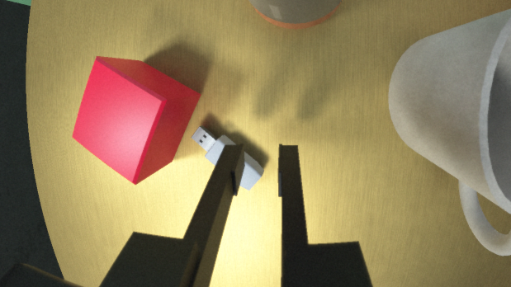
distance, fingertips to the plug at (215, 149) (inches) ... 1.2
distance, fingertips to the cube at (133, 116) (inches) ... 2.3
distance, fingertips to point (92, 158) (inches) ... 5.0
